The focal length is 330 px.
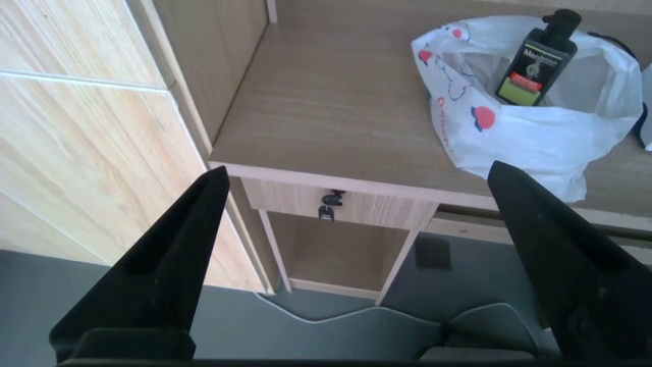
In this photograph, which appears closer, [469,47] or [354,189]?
[354,189]

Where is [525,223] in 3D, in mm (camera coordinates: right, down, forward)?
(62, 9, 104)

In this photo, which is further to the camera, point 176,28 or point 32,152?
point 32,152

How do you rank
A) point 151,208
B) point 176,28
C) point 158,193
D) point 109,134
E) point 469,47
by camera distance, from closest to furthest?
point 176,28, point 109,134, point 469,47, point 158,193, point 151,208

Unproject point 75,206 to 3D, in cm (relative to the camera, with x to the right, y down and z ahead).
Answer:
(-45.9, 2.4, 63.1)

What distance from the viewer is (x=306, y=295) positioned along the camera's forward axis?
1.029 meters

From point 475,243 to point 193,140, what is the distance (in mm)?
990

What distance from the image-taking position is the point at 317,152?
17.47 inches

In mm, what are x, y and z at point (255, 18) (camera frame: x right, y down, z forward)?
(-109, -278, 539)

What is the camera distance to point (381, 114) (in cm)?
48.2

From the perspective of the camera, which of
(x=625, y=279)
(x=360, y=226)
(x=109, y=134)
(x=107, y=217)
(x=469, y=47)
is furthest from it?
(x=360, y=226)

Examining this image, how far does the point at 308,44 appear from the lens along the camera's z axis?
570mm

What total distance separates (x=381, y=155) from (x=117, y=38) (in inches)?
12.13

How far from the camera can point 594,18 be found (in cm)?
62.6

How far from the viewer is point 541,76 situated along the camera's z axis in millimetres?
442

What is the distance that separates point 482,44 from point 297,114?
0.283 m

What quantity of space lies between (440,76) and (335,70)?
17.7cm

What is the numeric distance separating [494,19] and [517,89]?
109mm

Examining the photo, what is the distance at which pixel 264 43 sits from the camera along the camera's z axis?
0.569m

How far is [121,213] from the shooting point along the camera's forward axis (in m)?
0.627

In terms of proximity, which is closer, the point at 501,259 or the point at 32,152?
the point at 32,152

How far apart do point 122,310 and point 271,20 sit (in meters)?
0.617

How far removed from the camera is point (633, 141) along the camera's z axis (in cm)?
46.4
